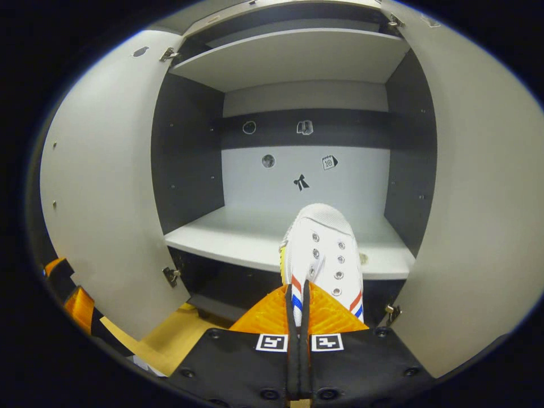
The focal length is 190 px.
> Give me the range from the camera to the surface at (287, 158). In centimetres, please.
48.4 centimetres from the camera.
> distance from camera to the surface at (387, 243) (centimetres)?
The camera is 28.4 centimetres from the surface at (387, 243).
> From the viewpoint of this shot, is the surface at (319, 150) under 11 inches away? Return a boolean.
false
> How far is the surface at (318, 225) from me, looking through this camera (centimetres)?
Maybe 17.1 centimetres.
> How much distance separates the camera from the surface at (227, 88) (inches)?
About 17.6 inches from the camera.
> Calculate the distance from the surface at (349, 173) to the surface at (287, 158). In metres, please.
Around 0.175 metres, point to point.
